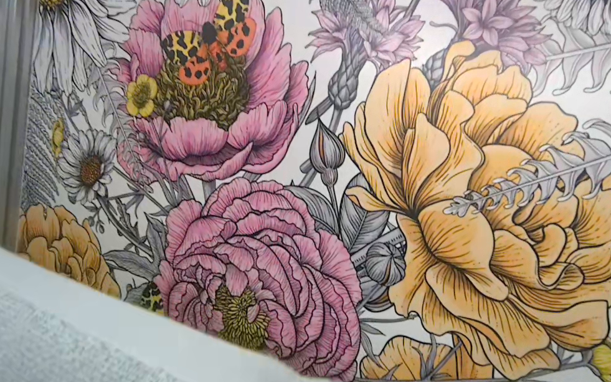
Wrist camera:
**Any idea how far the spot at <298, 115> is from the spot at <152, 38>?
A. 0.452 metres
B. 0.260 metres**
B

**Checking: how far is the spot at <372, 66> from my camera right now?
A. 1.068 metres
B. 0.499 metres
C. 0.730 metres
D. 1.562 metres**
B

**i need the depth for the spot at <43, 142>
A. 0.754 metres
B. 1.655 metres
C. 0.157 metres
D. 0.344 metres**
A

